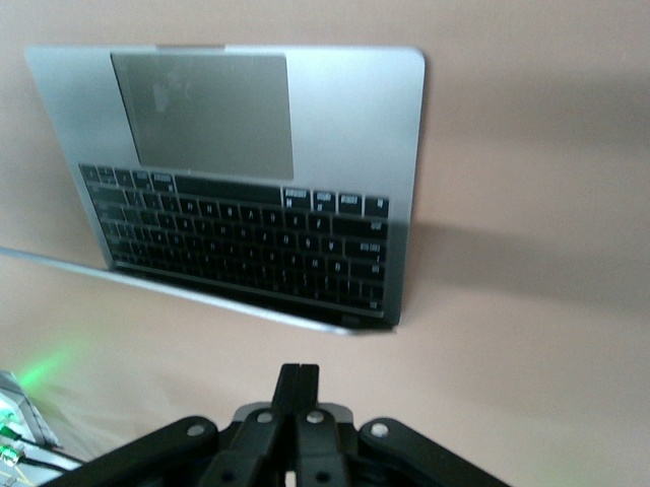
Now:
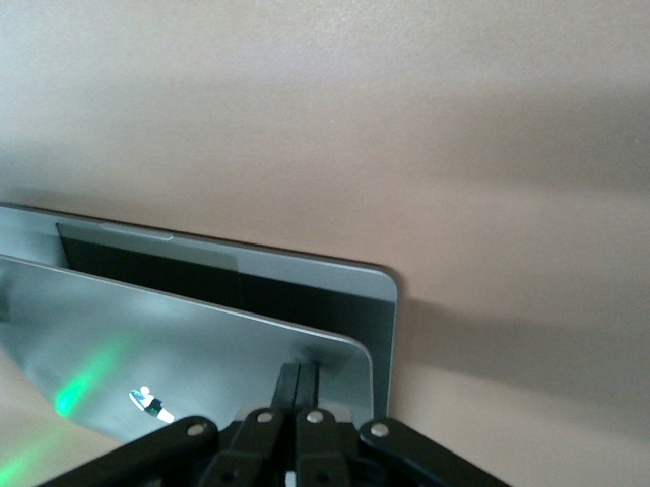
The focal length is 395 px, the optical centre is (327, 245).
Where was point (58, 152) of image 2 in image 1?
out of view
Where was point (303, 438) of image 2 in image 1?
on the gripper
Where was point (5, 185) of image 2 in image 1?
[54, 24]
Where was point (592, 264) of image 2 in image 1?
[587, 19]
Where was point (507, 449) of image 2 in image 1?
[510, 217]
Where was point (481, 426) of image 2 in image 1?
[491, 198]
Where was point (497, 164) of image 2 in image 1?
out of view
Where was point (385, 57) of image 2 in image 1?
out of view
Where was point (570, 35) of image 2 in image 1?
out of view
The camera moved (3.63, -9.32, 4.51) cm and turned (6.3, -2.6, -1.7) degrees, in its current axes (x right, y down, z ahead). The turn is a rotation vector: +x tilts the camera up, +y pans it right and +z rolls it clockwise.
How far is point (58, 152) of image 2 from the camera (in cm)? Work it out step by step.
Match in image 1: out of view, so can't triangulate
Estimated depth ≈ 23.1 cm
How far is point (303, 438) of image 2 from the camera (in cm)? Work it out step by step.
Match in image 1: it moves with the camera, so can't triangulate
Estimated depth ≈ 10.7 cm
